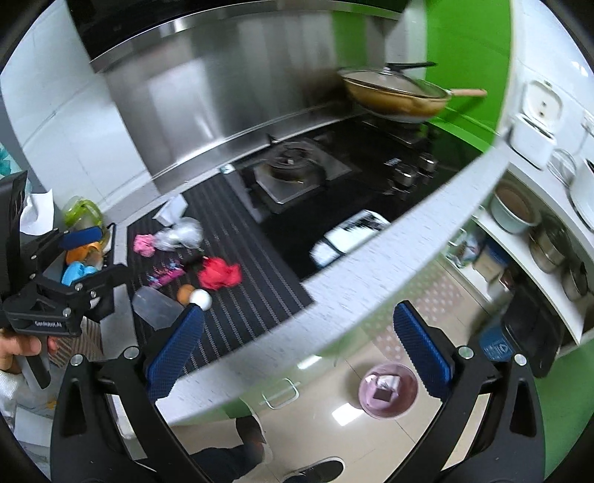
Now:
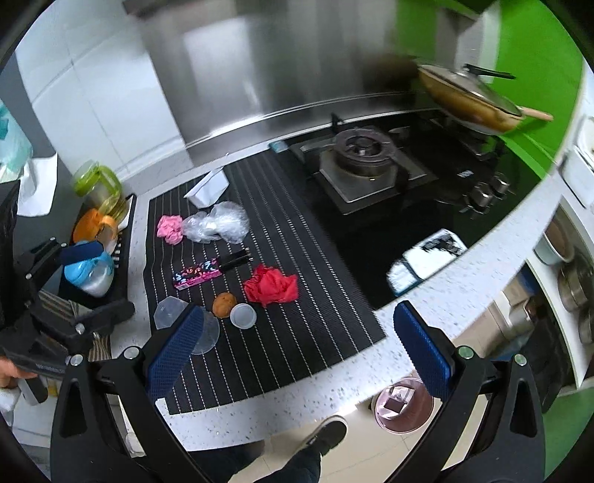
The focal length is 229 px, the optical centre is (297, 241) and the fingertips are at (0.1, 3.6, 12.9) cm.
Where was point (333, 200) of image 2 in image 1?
[267, 203]
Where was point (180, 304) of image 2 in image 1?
[151, 291]
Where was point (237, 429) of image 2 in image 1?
[201, 394]
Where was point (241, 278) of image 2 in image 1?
[197, 271]
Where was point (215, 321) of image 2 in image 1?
[180, 308]
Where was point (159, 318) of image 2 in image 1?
[136, 304]
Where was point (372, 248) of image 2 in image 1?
[298, 235]
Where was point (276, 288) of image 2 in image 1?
[221, 273]
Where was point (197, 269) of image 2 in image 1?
[165, 270]
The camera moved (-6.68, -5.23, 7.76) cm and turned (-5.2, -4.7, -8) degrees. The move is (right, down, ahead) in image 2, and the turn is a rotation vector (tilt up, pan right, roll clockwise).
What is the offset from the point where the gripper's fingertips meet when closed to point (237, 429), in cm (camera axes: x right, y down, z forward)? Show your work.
In image 1: (201, 394)
Lens distortion: too large to triangulate
Depth by eye ≈ 19.4 cm
Right of the camera ≈ -7.1 cm
Down from the camera ≈ 22.2 cm
Offset = (right, down, depth) - fingertips = (-7.1, 22.2, 19.4) - (0.1, 3.6, 12.9) = (-7.2, 18.6, 6.5) cm
Would the fingertips close on that exact spot? no
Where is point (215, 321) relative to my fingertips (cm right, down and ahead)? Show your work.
In image 1: (180, 308)
Lens distortion: noticeable, but triangulation still works here
With the camera's turn undone = (180, 308) rotated by (5.2, 4.7, 8) degrees = (198, 269)
Disparity in y = 269 - 321 = -52 px
Pixels from centre = 269 - 241 = 28 px
Depth = (focal length · move down - pixels from centre · move ahead) / disparity = (229 · (-5.23) - 28 · 7.76) / (-52) = (-1197.67 - 217.28) / (-52) = -1414.95 / (-52) = 27.2 cm
Right of the camera ≈ -10.8 cm
Down from the camera ≈ 10.6 cm
Offset = (right, down, depth) - fingertips = (-10.8, 10.6, 27.2) - (0.1, 3.6, 12.9) = (-10.9, 7.0, 14.3) cm
Would the fingertips close on that exact spot? no
